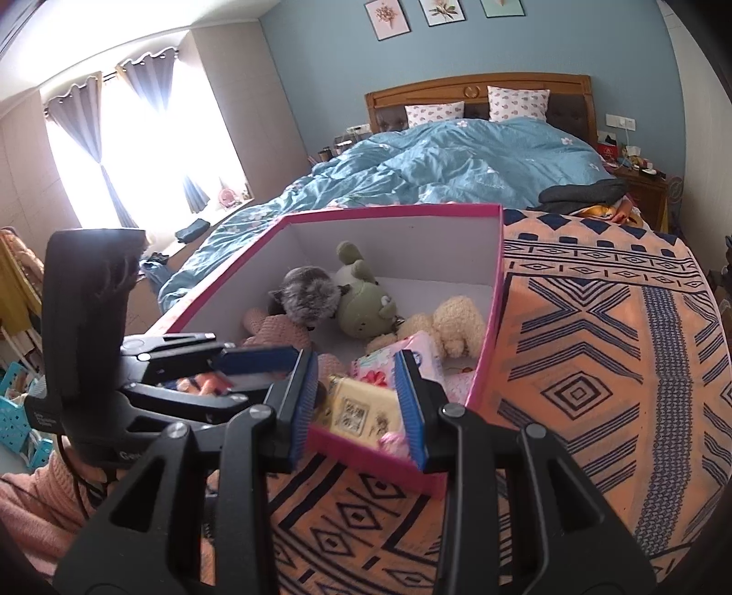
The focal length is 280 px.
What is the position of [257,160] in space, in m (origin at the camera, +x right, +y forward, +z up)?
(-0.883, 2.270, 1.155)

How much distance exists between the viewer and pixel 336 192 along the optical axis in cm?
112.9

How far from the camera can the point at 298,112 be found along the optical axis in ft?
7.948

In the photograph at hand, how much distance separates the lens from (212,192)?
7.338 ft

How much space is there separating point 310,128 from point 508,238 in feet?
8.882

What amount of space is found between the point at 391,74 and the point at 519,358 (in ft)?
7.576

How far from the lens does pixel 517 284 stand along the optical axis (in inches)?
11.23

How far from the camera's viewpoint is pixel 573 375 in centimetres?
18.0

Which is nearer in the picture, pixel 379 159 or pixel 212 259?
pixel 212 259

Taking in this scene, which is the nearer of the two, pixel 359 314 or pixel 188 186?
pixel 359 314

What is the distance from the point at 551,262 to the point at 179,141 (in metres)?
2.644

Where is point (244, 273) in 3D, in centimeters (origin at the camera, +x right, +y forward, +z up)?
(-13.7, 33.0, 1.7)

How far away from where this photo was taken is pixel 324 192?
1.149 m

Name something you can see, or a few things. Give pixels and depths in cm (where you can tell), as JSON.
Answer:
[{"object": "blue duvet", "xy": [458, 160], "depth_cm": 94.2}, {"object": "green frog toy", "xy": [362, 307], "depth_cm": 25.6}, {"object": "floral tissue pack", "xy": [426, 357], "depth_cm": 19.1}, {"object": "yellow tissue pack", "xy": [362, 412]}, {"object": "pink-rimmed storage box", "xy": [389, 212], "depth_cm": 29.7}, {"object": "beige teddy", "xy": [453, 325], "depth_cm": 22.2}]

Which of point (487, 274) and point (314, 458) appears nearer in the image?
point (314, 458)

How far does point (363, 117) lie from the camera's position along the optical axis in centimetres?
213.5

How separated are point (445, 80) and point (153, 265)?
250.0 centimetres

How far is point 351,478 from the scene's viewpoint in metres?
0.185
